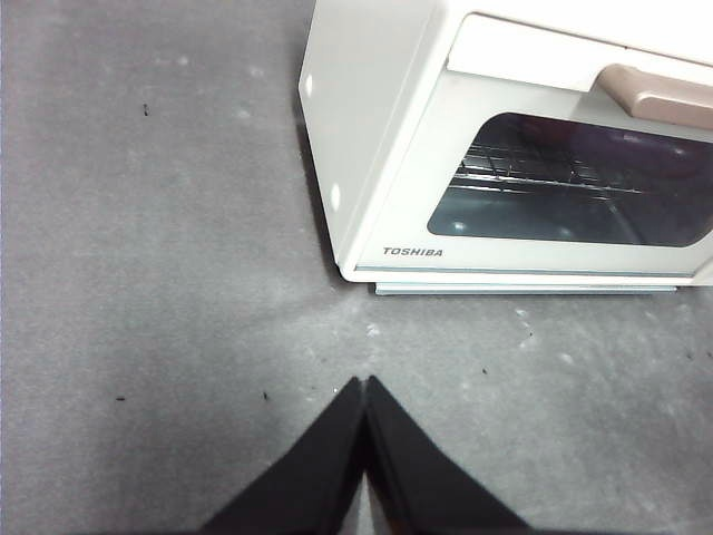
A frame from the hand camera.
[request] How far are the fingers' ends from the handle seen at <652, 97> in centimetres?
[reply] 18.2cm.
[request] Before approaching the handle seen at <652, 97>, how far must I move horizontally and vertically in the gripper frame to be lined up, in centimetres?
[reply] 12.0cm to the right and 6.3cm up.
